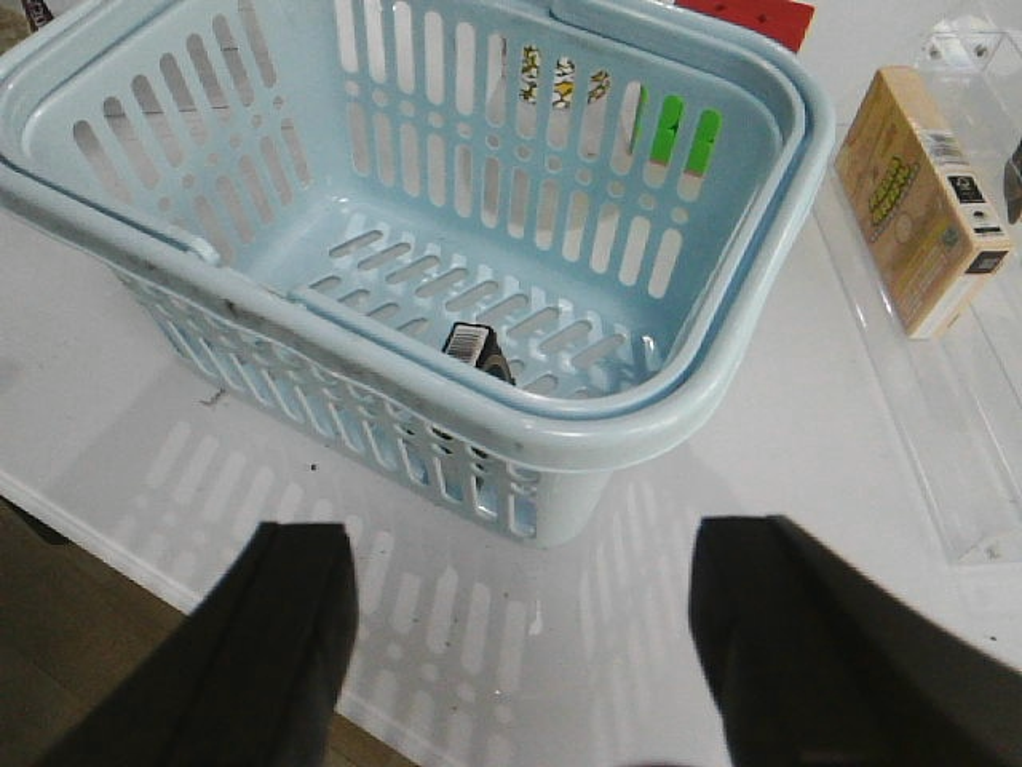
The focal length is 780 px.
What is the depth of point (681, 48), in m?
0.357
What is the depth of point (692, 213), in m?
0.410
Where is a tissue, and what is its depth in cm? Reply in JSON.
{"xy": [481, 350], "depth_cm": 40.0}
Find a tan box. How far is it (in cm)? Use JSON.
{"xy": [926, 198], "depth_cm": 45.8}
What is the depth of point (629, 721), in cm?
36.8
